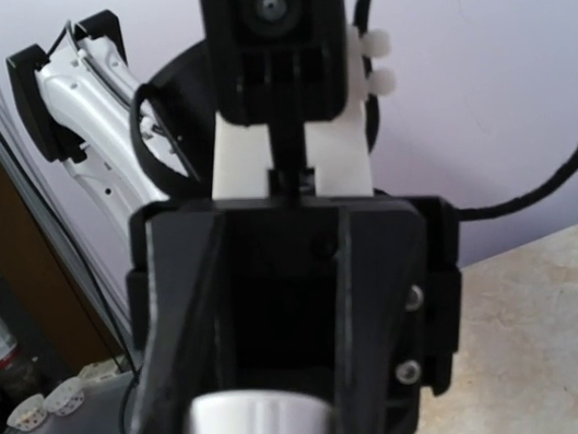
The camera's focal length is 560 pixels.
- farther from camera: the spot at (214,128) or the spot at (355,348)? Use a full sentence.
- Of the spot at (214,128) and the spot at (355,348), the more remote from the camera is the spot at (214,128).
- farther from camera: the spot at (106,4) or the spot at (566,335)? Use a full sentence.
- Of the spot at (106,4) and the spot at (566,335), the more remote from the camera is the spot at (106,4).
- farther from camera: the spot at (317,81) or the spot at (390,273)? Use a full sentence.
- Of the spot at (317,81) and the spot at (390,273), the more remote from the camera is the spot at (317,81).
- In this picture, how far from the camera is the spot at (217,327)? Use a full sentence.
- Seen from the camera, the spot at (217,327) lies at a depth of 5.6 in.
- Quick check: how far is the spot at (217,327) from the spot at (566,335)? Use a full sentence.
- Going straight from the spot at (217,327) to the spot at (566,335) covers 17.5 in.
